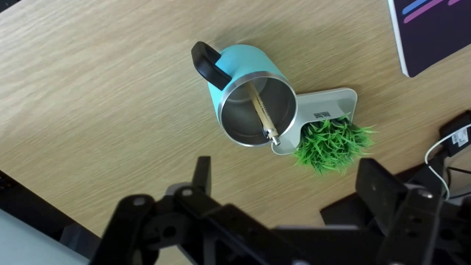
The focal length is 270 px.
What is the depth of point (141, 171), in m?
0.45
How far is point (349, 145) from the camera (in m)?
0.38
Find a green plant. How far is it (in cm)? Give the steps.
Pixel: (334, 142)
Endpoints: (319, 174), (346, 116)
Apparent size = √((346 − 319)² + (174 − 116)²) = 64 px
Physical size ≈ 9.1 cm
Depth = focal length × physical size ÷ apparent size = 270 × 9.1 ÷ 64 = 38.4 cm
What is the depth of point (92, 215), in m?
0.49
